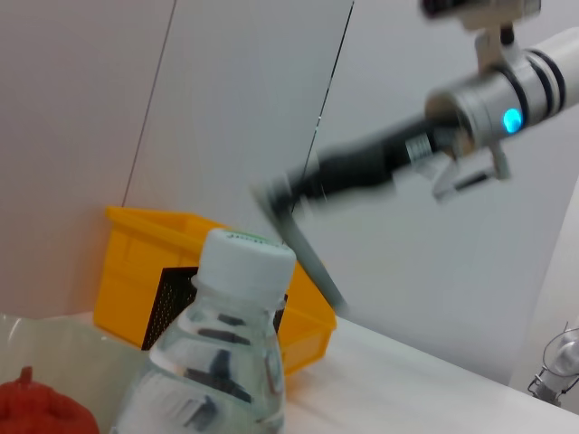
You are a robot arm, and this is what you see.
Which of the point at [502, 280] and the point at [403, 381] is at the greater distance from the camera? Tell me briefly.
Looks like the point at [502, 280].
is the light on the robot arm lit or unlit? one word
Lit
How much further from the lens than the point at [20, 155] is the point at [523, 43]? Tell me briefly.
Roughly 35.7 cm.
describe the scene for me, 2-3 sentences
A clear bottle with a white cap stands in the foreground, with a yellow-orange bin behind it on a white surface. A white and dark robot arm with a glowing blue light reaches in from the upper right, somewhat blurred. There's a red object at the lower left and pale panels in the background.
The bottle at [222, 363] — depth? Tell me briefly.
17.5 cm or so.
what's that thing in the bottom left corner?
a red object, only partly in view
